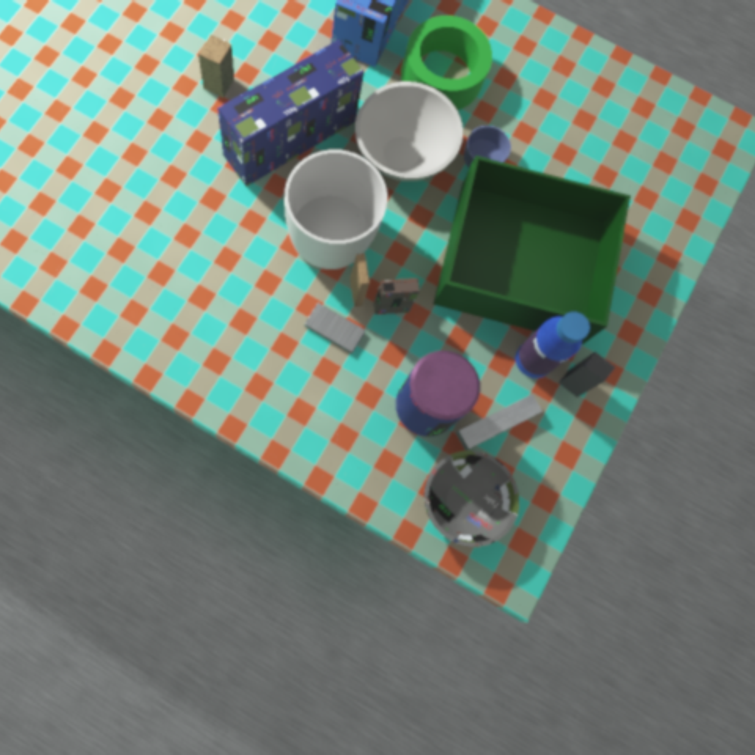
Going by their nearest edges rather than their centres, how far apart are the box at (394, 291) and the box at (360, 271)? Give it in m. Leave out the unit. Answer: 0.014
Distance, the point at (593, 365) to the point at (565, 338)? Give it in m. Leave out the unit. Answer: 0.064
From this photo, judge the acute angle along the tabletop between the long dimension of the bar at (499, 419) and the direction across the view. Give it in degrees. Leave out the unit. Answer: 28
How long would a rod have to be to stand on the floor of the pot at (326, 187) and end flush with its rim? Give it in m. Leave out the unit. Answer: 0.091
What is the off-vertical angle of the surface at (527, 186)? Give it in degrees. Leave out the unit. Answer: 0
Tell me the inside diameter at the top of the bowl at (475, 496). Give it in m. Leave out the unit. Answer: 0.095
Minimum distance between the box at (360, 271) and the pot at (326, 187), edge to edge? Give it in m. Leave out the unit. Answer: 0.009
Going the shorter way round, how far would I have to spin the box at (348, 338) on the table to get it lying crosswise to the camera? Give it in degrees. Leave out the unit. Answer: 30
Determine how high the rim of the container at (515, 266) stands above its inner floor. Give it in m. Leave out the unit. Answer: 0.066
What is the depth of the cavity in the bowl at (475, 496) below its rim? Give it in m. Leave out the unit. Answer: 0.035
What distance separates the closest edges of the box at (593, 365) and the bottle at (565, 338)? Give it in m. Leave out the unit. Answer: 0.015
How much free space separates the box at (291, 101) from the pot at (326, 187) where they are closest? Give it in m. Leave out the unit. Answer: 0.051
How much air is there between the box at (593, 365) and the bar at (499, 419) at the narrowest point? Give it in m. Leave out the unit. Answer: 0.041
